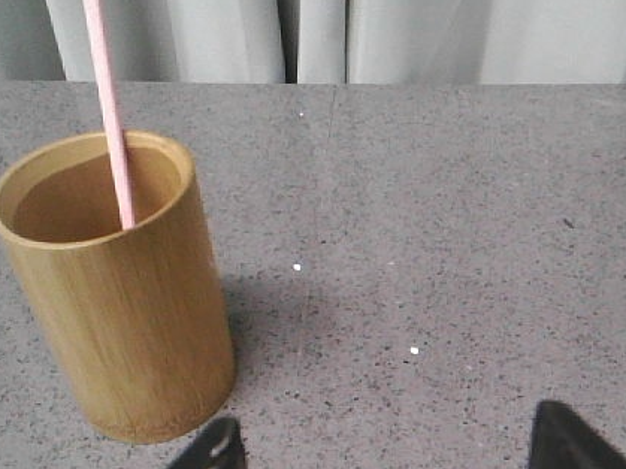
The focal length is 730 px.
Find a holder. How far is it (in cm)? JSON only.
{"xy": [117, 290], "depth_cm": 28.6}
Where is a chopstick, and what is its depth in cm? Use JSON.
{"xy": [105, 73], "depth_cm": 31.7}
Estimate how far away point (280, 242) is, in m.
0.471
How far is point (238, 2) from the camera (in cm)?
58.3
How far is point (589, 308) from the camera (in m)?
0.425
